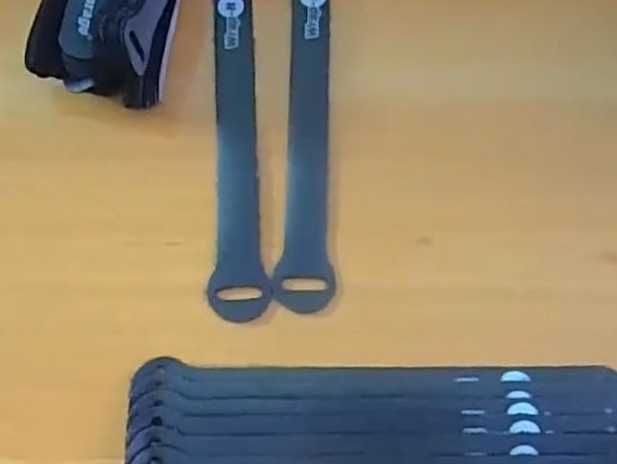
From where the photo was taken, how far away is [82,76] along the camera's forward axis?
1.059ft

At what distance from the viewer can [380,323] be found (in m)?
0.297

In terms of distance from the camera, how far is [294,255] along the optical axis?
1.021 ft

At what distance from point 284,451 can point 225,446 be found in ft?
0.079

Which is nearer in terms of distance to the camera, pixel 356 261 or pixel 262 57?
pixel 356 261

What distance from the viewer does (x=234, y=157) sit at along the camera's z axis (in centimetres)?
33.0

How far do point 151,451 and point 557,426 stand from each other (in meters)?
0.161

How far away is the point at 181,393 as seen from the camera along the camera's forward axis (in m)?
0.289

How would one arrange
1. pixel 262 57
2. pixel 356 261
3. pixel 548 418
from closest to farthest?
pixel 548 418 < pixel 356 261 < pixel 262 57

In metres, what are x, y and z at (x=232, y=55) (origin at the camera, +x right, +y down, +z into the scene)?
(-0.039, -0.090, 0.349)

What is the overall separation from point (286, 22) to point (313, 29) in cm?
1.6

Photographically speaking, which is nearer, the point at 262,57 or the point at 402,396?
the point at 402,396

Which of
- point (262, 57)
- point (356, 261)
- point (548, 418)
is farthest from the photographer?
point (262, 57)

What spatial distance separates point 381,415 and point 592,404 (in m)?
0.083

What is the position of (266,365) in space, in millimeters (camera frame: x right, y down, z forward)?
(-18, 57, 297)

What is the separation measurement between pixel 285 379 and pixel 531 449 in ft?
0.331

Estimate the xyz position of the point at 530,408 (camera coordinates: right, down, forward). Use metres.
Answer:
(0.088, 0.070, 0.280)

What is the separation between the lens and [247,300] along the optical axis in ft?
1.003

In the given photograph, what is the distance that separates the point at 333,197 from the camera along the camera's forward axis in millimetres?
318

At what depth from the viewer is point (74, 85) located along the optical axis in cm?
33.0

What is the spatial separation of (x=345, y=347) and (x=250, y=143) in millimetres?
108

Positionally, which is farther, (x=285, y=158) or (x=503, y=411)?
(x=285, y=158)

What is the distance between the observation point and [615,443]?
276 millimetres
